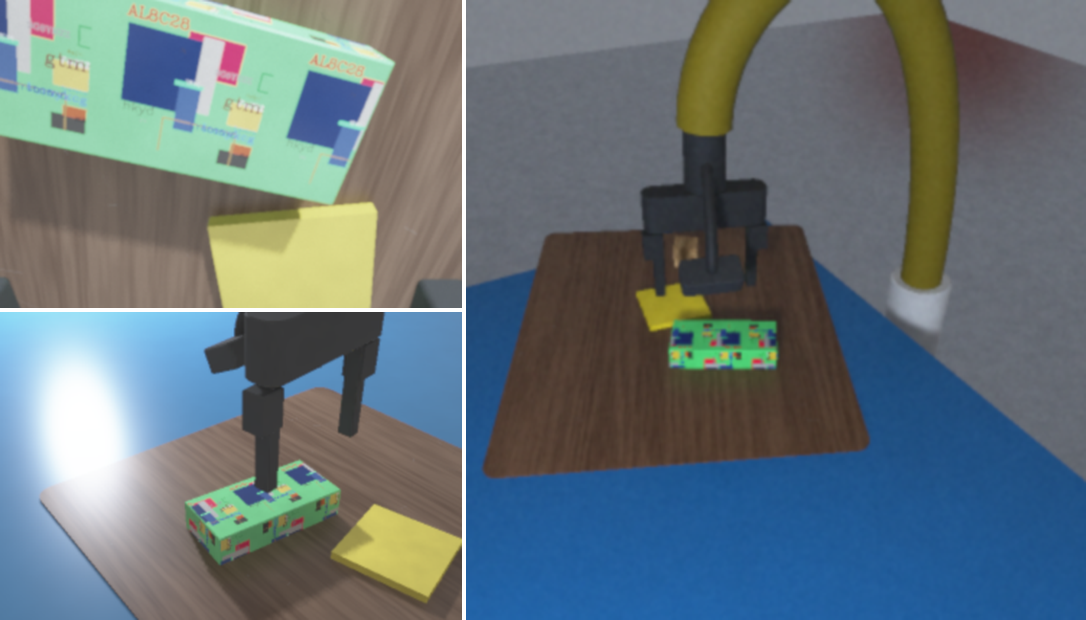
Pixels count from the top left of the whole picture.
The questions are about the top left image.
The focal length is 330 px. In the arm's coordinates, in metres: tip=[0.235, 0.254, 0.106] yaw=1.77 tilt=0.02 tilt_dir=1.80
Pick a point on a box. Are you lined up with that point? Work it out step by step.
Box: at (169, 77)
Where the gripper would land: (233, 149)
Gap right in the picture: about -0.020 m
Gap up in the picture: about 0.045 m
Picture right, in the arm's axes = (cos(yaw), sin(yaw)) = (cos(1.77), sin(1.77)) = (-0.198, 0.980)
Picture up, in the arm's axes = (-sin(yaw), cos(yaw)) = (-0.980, -0.198)
Move = gap right * picture right + gap up * picture up = -0.020 * (-0.198, 0.980) + 0.045 * (-0.980, -0.198) = (-0.040, -0.029) m
Goal = tip + move = (0.235, 0.254) + (-0.040, -0.029) = (0.195, 0.225) m
Distance to move = sqrt((-0.040)^2 + (-0.029)^2) = 0.049 m
Lined up (within 0.02 m)? 0.049 >= 0.02, so no
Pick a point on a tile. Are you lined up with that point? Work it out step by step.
Tile: at (295, 268)
Where the gripper would land: (233, 149)
Gap right in the picture: about 0.033 m
Gap up in the picture: about -0.070 m
Picture right, in the arm's axes = (cos(yaw), sin(yaw)) = (cos(1.77), sin(1.77)) = (-0.198, 0.980)
Picture up, in the arm's axes = (-sin(yaw), cos(yaw)) = (-0.980, -0.198)
Move = gap right * picture right + gap up * picture up = 0.033 * (-0.198, 0.980) + (-0.070) * (-0.980, -0.198) = (0.062, 0.046) m
Goal = tip + move = (0.235, 0.254) + (0.062, 0.046) = (0.297, 0.300) m
Distance to move = sqrt(0.062^2 + 0.046^2) = 0.077 m
Lined up (within 0.02 m)? 0.077 >= 0.02, so no
